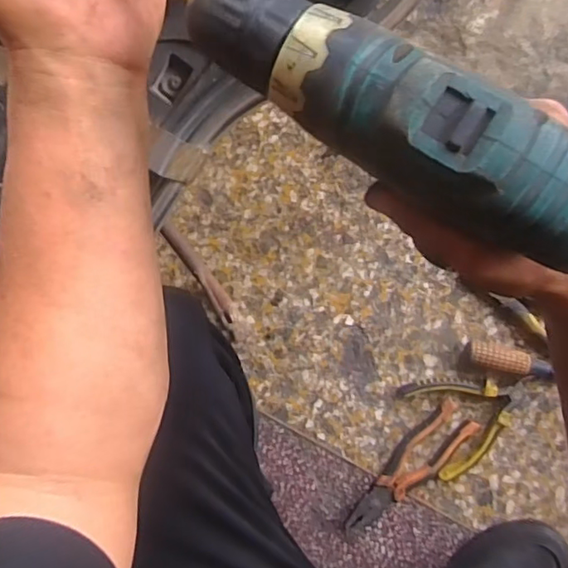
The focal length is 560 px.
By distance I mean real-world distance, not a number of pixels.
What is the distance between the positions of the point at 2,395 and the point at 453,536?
0.578 metres

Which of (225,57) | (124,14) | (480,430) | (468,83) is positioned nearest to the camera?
(468,83)

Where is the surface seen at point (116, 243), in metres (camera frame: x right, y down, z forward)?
(-0.082, -0.020, 0.272)

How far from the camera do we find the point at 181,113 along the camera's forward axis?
1.489ft

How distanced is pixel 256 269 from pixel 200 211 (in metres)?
0.106

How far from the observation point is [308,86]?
21.3cm

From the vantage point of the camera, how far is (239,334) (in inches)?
27.74

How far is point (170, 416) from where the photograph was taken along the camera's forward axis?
1.153ft

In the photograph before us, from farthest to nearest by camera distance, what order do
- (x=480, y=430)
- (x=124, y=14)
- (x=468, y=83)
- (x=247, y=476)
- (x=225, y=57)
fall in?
(x=480, y=430) > (x=247, y=476) > (x=124, y=14) > (x=225, y=57) > (x=468, y=83)

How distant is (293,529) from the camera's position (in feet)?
2.269

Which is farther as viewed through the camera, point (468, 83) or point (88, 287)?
point (88, 287)

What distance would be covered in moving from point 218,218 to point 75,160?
0.461 metres

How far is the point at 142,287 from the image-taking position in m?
0.283

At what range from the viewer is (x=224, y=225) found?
71.7 cm

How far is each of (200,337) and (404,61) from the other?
23.1 cm

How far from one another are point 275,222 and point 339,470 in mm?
319

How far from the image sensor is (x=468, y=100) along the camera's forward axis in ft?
0.651

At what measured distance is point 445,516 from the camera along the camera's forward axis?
2.178 feet

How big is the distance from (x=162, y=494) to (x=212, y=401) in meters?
0.065

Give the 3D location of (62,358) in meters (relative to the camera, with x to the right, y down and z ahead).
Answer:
(-0.106, 0.036, 0.265)

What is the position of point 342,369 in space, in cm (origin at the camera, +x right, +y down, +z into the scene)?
(7.3, 10.6, 68.7)

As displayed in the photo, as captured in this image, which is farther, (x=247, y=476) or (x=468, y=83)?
(x=247, y=476)

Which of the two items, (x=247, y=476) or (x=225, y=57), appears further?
(x=247, y=476)
